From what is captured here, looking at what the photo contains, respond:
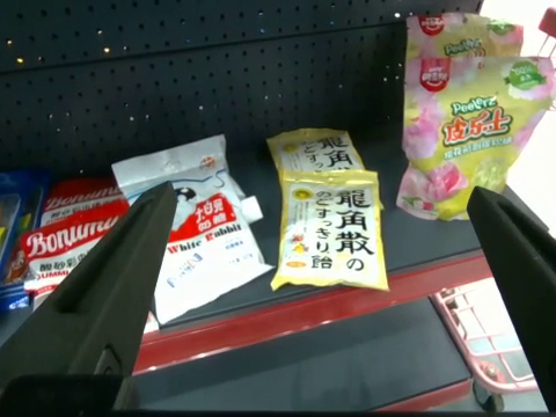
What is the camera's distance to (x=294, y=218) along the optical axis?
0.481m

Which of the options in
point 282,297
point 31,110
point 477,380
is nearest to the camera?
point 282,297

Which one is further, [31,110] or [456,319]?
[456,319]

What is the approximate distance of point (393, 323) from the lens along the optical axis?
2.686 ft

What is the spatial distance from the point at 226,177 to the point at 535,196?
17.78 inches

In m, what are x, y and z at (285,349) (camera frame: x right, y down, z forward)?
(0.017, 0.295, 0.790)

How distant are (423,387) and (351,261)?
0.470 m

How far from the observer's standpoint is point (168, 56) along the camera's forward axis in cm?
49.9

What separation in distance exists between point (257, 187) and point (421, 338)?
51.6cm

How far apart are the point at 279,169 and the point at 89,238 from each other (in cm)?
26.6

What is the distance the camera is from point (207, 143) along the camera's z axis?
0.519 meters

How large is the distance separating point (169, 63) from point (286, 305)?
13.63 inches

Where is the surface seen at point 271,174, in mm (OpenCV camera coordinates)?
(-9, -51, 573)

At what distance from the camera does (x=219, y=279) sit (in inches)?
17.06

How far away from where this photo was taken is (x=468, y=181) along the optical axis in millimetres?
468

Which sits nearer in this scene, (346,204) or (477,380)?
(346,204)

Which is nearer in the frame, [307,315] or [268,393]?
[307,315]

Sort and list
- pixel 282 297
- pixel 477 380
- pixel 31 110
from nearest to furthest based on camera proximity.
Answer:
pixel 282 297 < pixel 31 110 < pixel 477 380

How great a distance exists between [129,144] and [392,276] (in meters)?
0.414

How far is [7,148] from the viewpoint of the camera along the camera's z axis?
531 millimetres

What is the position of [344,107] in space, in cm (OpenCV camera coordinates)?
(10.9, -16.5, 61.8)

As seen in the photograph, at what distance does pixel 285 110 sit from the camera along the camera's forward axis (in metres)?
0.598

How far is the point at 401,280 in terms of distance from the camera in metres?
0.454
